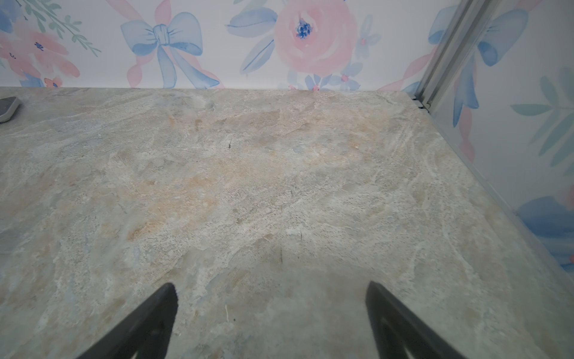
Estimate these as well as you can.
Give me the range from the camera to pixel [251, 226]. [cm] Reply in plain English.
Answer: The z-distance from the camera to pixel [251, 226] is 20.4 cm.
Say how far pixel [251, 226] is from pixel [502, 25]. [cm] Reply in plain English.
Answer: Pixel [251, 226] and pixel [502, 25] sit about 43.0 cm from each other.
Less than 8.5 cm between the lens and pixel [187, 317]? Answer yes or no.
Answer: no
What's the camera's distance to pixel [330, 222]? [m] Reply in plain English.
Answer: The camera sees pixel [330, 222] at a depth of 0.206 m.
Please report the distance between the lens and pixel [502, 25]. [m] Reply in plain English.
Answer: The depth of pixel [502, 25] is 0.282 m.
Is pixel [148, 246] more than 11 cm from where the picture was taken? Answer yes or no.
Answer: yes
